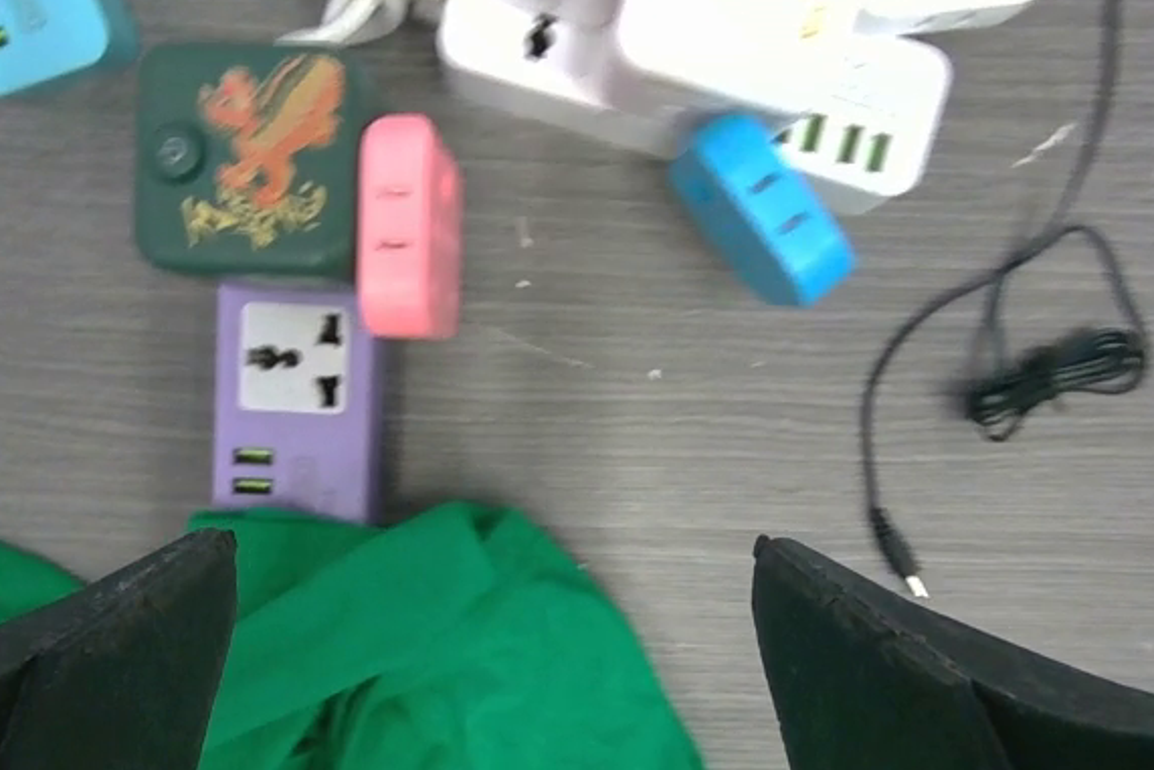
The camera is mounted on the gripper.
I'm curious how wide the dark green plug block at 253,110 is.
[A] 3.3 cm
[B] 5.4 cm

[B] 5.4 cm

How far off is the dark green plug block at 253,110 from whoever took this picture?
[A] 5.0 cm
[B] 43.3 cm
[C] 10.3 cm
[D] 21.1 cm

[D] 21.1 cm

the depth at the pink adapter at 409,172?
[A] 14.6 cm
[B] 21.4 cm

[B] 21.4 cm

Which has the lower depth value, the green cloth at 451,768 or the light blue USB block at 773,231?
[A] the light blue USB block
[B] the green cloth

[A] the light blue USB block

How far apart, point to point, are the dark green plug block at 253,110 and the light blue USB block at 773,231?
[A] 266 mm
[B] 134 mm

[B] 134 mm

